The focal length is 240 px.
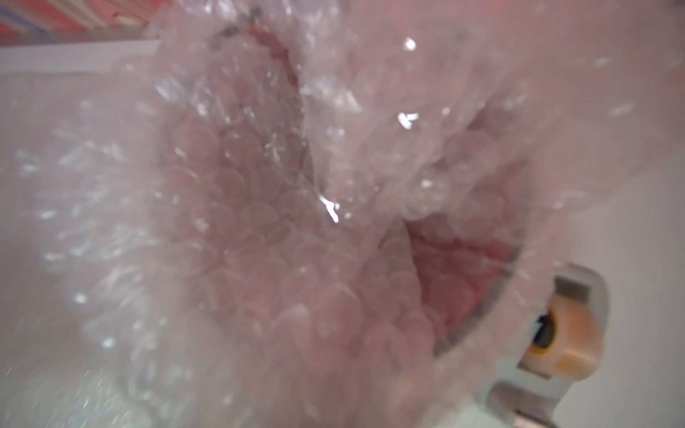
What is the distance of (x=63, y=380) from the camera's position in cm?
22.3

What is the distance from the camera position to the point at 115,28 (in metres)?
0.28

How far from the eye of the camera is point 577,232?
205 millimetres

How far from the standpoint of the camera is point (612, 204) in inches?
8.12

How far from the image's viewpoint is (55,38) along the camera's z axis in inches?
11.19

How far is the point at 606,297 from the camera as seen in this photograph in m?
0.15

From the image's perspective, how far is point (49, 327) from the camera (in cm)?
23.2

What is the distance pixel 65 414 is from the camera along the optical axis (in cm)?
21.9

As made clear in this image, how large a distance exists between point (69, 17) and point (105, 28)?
5.3 cm

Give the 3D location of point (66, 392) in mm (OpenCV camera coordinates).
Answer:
(-247, 154, 222)

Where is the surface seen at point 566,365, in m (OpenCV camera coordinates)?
(0.140, 0.084, 0.143)

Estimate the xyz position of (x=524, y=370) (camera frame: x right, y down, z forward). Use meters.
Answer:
(0.129, 0.098, 0.161)

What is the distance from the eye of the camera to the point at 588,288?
0.15m
